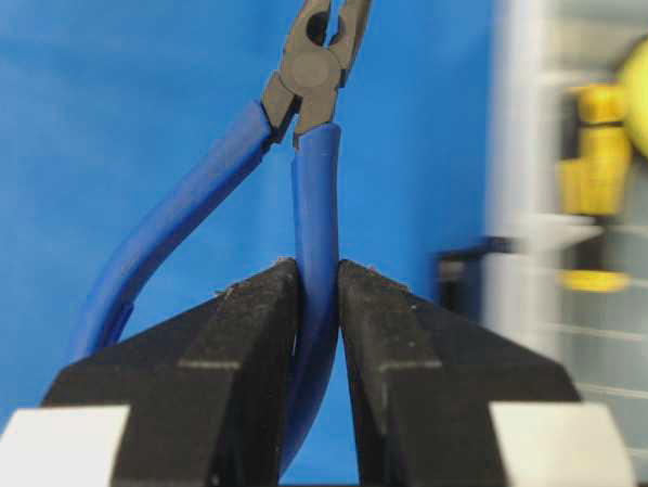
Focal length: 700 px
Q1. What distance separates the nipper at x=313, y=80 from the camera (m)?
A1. 0.132 meters

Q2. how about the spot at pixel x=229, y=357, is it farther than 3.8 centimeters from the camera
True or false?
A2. true

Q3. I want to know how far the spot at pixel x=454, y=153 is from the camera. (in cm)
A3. 31.8 centimeters

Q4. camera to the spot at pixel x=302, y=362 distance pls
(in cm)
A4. 13.5 centimeters

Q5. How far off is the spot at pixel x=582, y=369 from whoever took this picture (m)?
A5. 0.297 meters

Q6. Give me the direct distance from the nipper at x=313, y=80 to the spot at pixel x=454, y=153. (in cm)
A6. 19.5 centimeters

